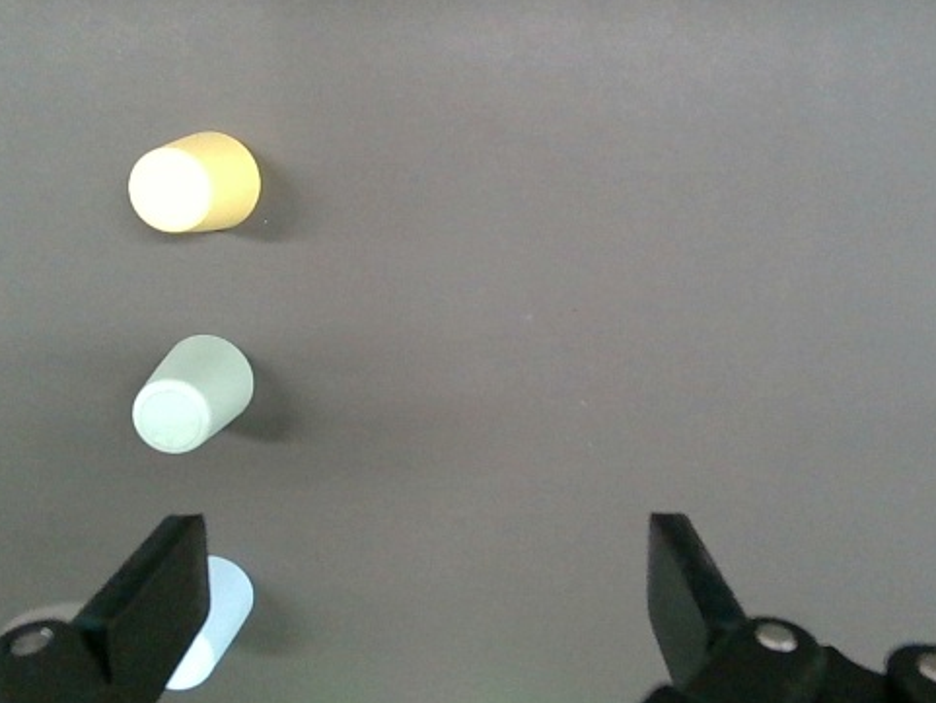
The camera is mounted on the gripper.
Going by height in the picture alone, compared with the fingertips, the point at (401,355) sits higher.
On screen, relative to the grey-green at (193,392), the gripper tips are lower.
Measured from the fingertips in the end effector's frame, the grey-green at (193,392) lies 177 millimetres left, 66 millimetres down and 368 millimetres forward.
